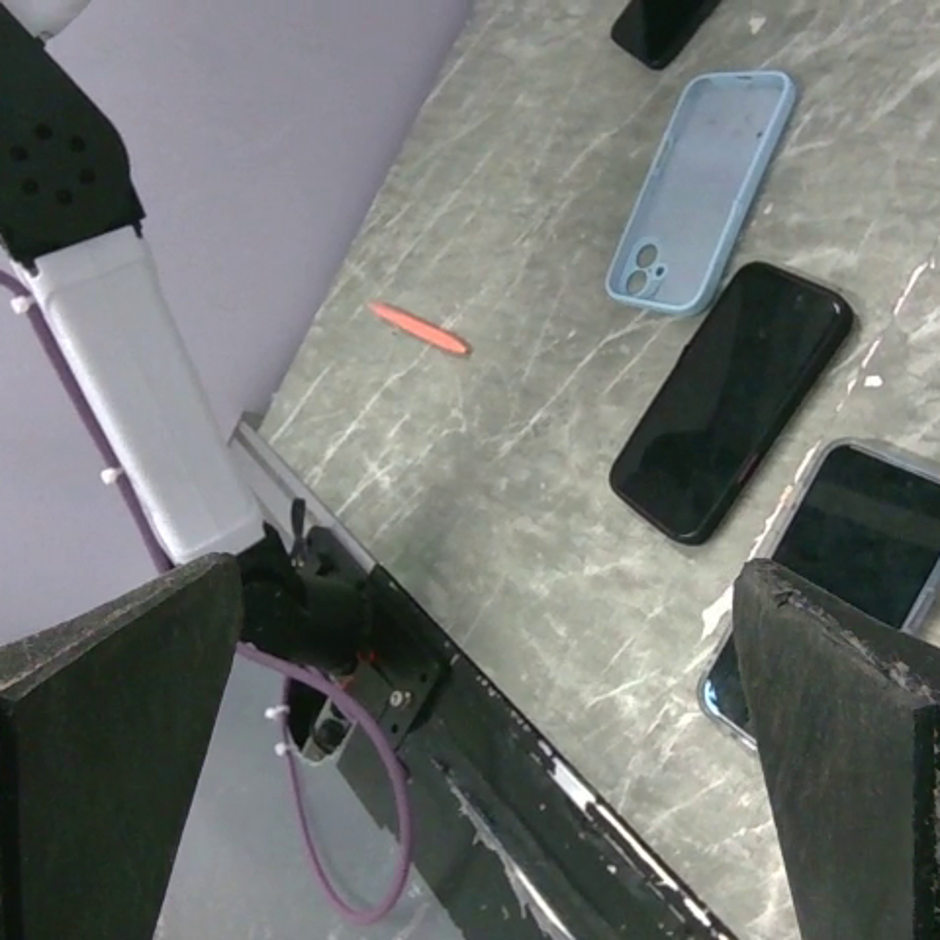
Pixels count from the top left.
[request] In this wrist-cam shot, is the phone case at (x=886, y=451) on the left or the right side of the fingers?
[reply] Should be right.
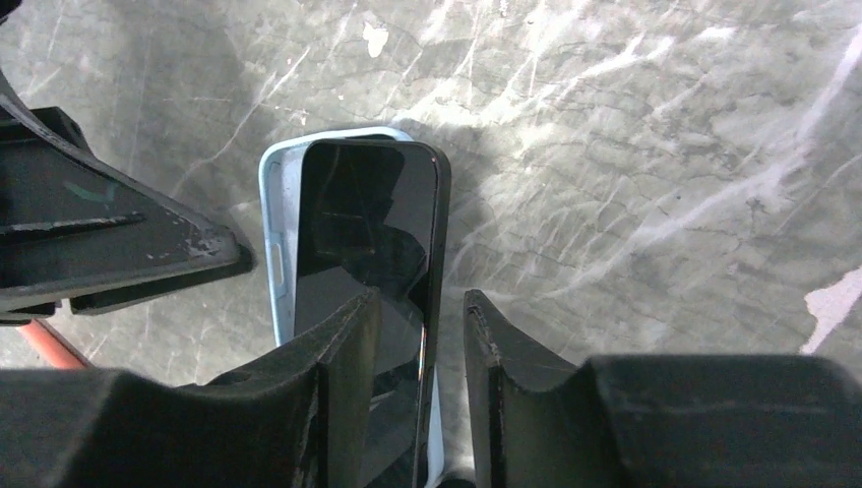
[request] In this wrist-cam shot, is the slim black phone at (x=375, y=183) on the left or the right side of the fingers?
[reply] Should be left.
